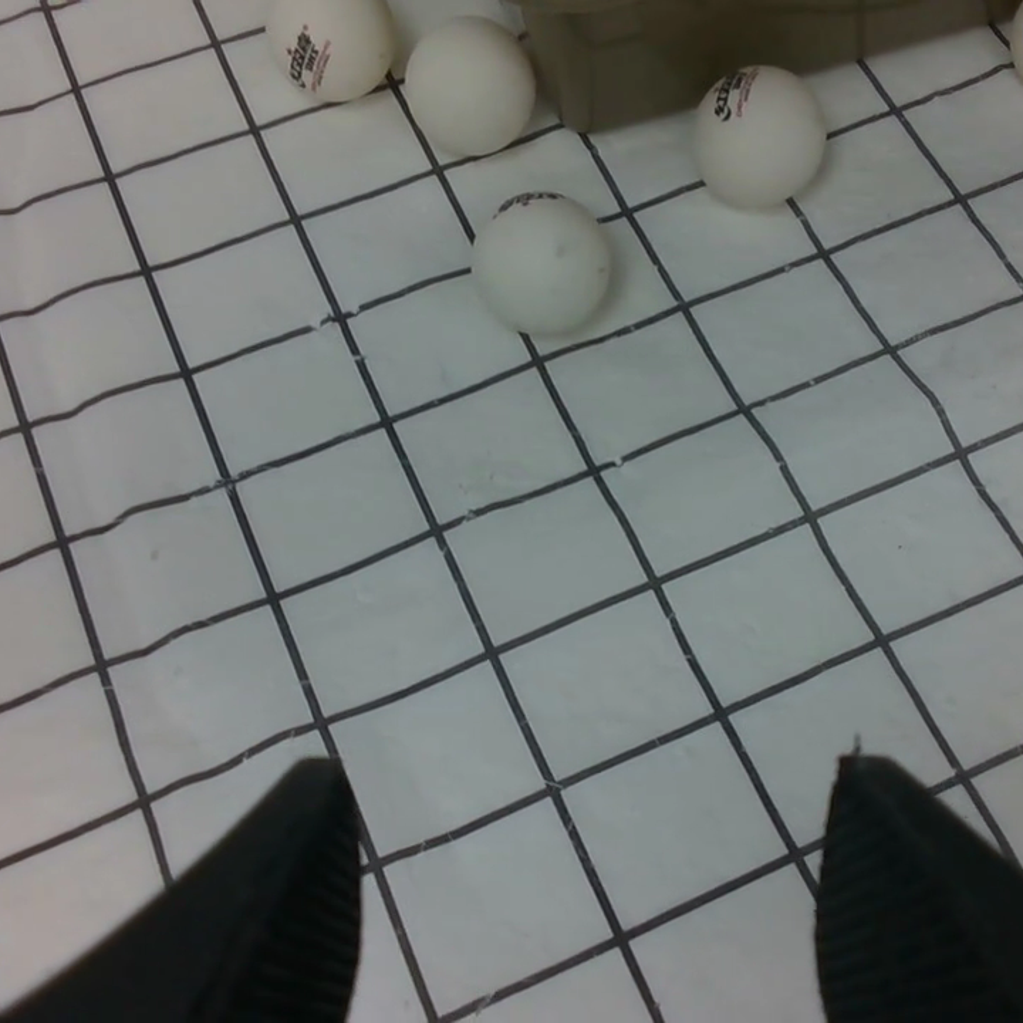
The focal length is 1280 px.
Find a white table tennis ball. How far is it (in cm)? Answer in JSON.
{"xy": [760, 125], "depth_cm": 37.2}
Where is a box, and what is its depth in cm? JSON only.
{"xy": [634, 54], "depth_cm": 37.2}
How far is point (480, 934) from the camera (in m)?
0.31
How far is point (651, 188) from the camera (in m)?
0.41
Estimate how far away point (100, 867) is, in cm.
31.8
